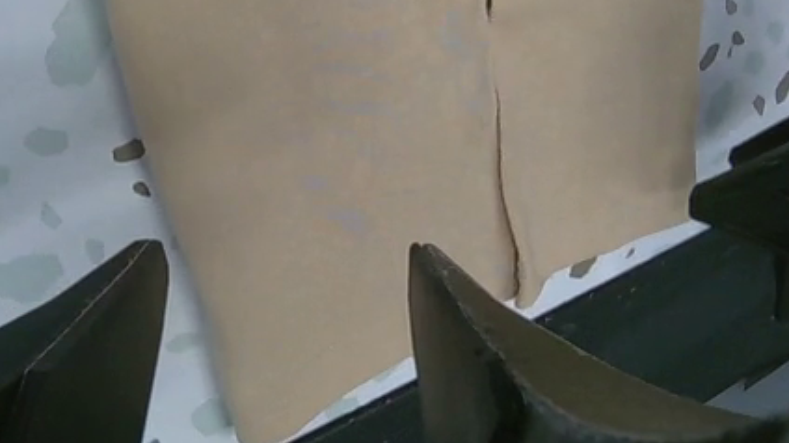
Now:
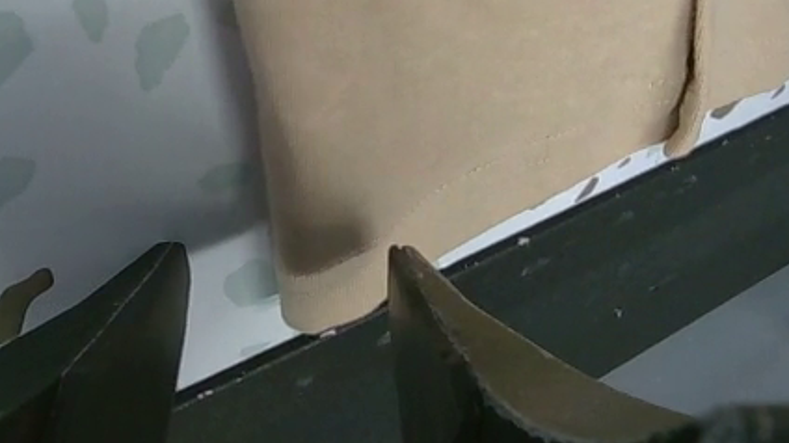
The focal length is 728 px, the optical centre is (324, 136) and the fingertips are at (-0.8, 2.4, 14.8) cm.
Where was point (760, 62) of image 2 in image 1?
[590, 233]
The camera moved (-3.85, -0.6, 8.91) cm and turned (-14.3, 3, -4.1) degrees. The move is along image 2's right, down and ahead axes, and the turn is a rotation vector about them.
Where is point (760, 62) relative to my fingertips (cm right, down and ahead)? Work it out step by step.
Match in image 1: (590, 233)
Lens distortion: small
Corrected for the turn = (590, 233) rotated by (14.3, -3, 4.1) degrees = (545, 67)
Disparity in x = 545 - 760 = -215 px
Pixels from centre = 545 - 324 = 221 px
Depth = (focal length * move right - pixels from centre * move ahead) / disparity = (728 * (-3.85) - 221 * 8.91) / (-215) = (-2802.8 - 1969.11) / (-215) = -4771.91 / (-215) = 22.2 cm
Right of the camera = (x - centre x) * depth / focal length = (760 - 324) * 22.2 / 728 = 13.3 cm
Down from the camera = (y - centre y) * depth / focal length = (62 - 136) * 22.2 / 728 = -2.3 cm
Offset = (right, down, depth) - fingertips = (13.3, -2.3, 22.2) - (-0.8, 2.4, 14.8) = (14.1, -4.7, 7.4) cm
Between the fingers? no
